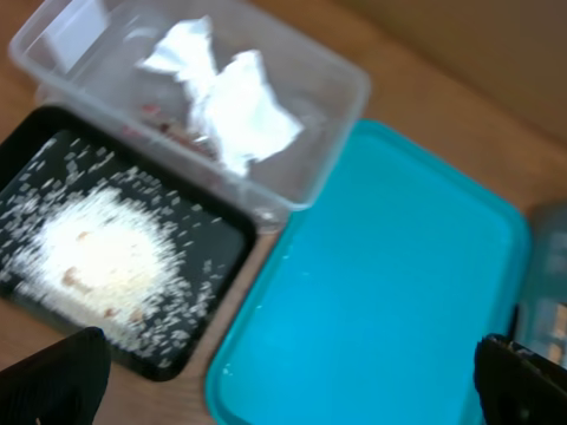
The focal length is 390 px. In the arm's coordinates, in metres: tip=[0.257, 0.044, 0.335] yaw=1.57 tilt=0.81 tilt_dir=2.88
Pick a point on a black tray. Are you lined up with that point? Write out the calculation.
Black tray: at (217, 230)
Going straight down, the gripper lands at: (206, 342)
Gap right in the picture: about 0.003 m
Gap up in the picture: about 0.122 m
Picture right, in the arm's axes = (cos(yaw), sin(yaw)) = (cos(1.57), sin(1.57)) = (0.001, 1.000)
Picture up, in the arm's axes = (-sin(yaw), cos(yaw)) = (-1.000, 0.001)
Move = gap right * picture right + gap up * picture up = 0.003 * (0.001, 1.000) + 0.122 * (-1.000, 0.001) = (-0.122, 0.003) m
Goal = tip + move = (0.257, 0.044) + (-0.122, 0.003) = (0.135, 0.047) m
Length of the move = sqrt((-0.122)^2 + 0.003^2) = 0.122 m
Lined up (within 0.02 m)? 0.122 >= 0.02, so no
